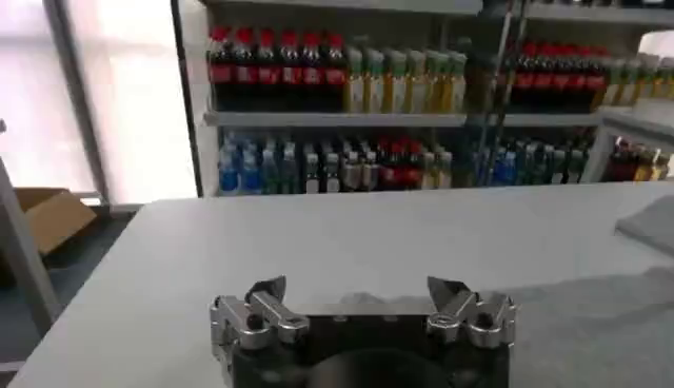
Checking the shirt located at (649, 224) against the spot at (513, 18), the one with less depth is the shirt located at (649, 224).
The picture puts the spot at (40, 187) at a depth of one hundred sixty-eight centimetres.
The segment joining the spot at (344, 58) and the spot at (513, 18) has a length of fifty-three centimetres.
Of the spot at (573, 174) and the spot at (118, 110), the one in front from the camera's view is the spot at (573, 174).
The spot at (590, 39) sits one hundred fifty-four centimetres from the camera.
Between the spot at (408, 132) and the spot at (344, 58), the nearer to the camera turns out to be the spot at (344, 58).
